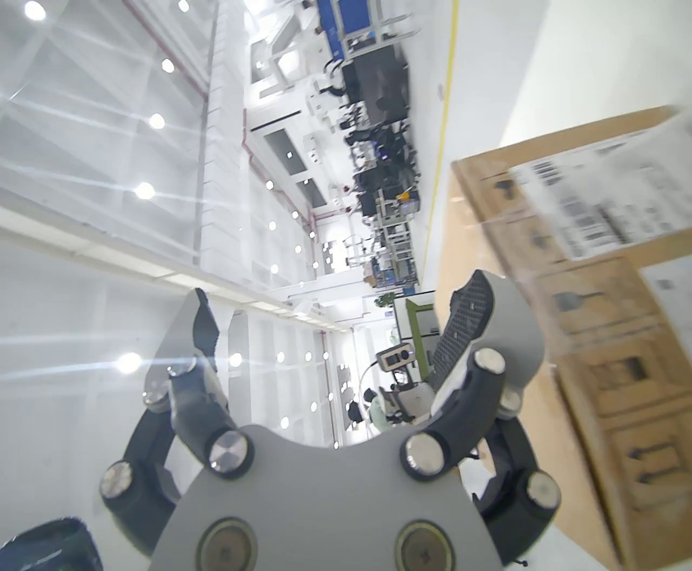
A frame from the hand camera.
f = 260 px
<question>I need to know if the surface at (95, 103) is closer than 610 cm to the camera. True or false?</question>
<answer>true</answer>
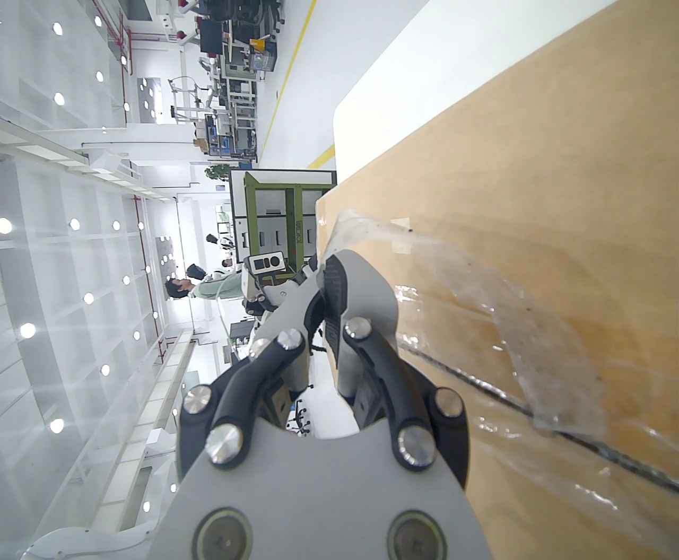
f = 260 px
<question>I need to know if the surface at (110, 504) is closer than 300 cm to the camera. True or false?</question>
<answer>false</answer>
